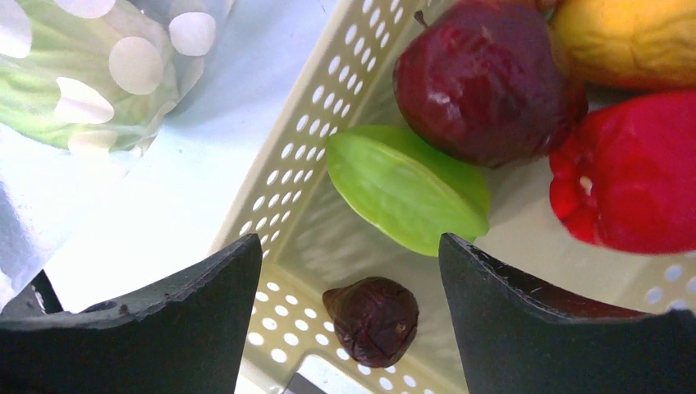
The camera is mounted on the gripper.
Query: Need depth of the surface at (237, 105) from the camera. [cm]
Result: Around 24.3 centimeters
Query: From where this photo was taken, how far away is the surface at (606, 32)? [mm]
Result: Around 159 millimeters
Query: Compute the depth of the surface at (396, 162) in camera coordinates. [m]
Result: Around 0.172 meters
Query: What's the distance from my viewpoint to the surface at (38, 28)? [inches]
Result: Around 5.9 inches
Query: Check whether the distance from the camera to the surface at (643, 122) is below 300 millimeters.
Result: Yep
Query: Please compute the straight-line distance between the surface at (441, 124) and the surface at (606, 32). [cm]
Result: Around 8.6 centimeters
